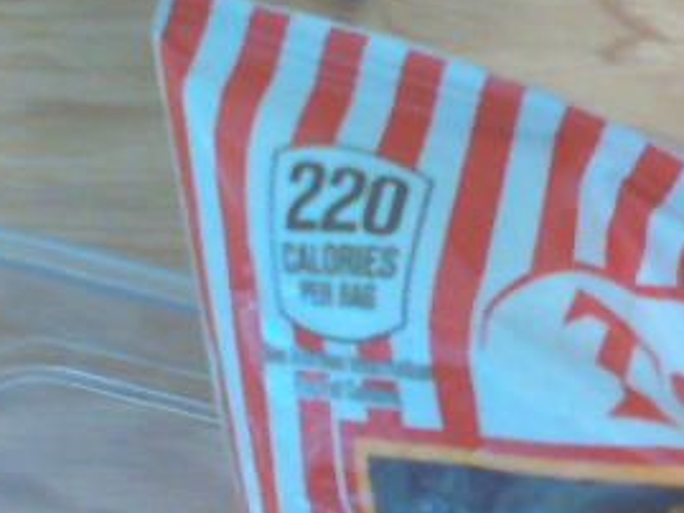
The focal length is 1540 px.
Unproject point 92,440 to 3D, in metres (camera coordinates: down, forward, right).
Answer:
(0.036, 0.303, -0.049)

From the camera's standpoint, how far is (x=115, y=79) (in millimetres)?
309

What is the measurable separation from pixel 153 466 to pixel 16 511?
0.028 meters

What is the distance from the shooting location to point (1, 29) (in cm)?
30.9

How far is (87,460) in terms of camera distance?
30.3 cm

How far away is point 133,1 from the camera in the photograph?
31.1 centimetres

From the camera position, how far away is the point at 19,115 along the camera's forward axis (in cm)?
30.8

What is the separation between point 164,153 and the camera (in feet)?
1.016

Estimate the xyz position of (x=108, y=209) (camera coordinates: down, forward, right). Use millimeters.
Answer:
(-9, 307, -47)

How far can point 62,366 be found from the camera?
304 mm

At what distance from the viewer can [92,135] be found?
30.8 centimetres

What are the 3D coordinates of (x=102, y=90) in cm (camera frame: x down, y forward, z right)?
(-3.4, 30.9, -4.8)

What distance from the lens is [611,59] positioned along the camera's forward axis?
1.031ft

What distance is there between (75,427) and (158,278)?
33 millimetres
